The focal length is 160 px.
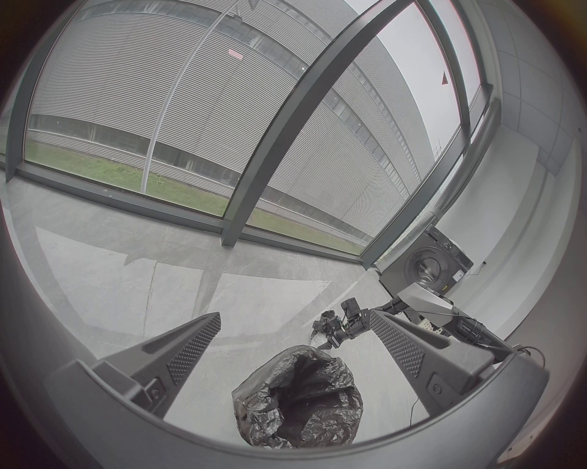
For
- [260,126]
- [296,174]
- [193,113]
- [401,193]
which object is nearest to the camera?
[193,113]

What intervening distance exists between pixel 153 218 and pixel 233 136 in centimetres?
48.5

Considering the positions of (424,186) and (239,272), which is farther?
(424,186)

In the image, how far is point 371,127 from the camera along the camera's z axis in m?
0.707

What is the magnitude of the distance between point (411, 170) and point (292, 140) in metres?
1.136

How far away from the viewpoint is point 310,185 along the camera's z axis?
830 mm

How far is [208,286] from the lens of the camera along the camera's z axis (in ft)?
1.621

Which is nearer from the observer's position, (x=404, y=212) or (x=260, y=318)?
(x=260, y=318)

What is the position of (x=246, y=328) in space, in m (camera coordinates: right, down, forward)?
(-0.155, 0.310, 0.466)

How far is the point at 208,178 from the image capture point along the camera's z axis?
626 mm

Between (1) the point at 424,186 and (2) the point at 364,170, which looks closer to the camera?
(2) the point at 364,170

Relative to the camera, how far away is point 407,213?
4.468 ft

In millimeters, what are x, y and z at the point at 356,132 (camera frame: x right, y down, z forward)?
(329, -534, 706)

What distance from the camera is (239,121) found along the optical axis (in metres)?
0.525

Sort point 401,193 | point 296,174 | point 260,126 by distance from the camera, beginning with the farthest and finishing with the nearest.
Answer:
point 401,193, point 296,174, point 260,126

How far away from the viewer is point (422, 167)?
1.112 meters

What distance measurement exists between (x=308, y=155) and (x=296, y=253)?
1.939 feet

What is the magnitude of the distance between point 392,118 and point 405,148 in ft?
0.980

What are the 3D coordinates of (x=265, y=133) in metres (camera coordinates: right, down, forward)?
(-0.121, -0.430, 0.595)

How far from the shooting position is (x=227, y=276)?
57.8 cm

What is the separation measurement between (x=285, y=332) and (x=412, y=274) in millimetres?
1397

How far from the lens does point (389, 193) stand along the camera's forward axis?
1149 mm

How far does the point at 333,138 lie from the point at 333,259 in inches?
36.87
